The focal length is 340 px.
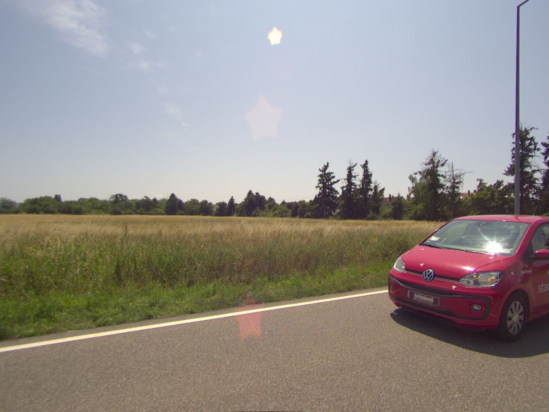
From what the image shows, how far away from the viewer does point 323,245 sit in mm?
8288

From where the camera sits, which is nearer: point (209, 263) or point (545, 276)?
point (545, 276)

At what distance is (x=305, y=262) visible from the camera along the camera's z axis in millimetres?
7919

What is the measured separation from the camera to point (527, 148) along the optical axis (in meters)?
74.1

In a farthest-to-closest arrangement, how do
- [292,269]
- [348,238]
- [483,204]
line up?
[483,204] → [348,238] → [292,269]

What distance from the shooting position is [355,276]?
7.08 meters

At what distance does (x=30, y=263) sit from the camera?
5.61 m

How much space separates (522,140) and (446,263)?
87438mm

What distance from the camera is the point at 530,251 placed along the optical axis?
4.67 meters

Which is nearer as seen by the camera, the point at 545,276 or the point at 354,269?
the point at 545,276

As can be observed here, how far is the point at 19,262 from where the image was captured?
18.0ft

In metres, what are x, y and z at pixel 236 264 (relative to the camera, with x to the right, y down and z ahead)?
(-0.81, 1.18, 7.13)

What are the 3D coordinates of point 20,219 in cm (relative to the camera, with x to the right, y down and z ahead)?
(-686, 35, 903)

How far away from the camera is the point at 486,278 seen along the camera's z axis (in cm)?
456

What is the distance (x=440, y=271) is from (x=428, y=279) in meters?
0.24

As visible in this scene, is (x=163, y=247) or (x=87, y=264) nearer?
(x=87, y=264)

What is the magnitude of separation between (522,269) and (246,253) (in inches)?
196

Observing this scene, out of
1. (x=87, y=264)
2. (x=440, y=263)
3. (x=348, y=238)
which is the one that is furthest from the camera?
(x=348, y=238)

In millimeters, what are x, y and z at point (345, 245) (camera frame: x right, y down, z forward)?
(1886, 1022, 9022)

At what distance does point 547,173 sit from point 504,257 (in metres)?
93.9

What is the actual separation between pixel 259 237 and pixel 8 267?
5723 mm

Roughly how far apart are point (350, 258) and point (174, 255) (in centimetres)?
425

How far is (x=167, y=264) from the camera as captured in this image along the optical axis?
6.60 metres
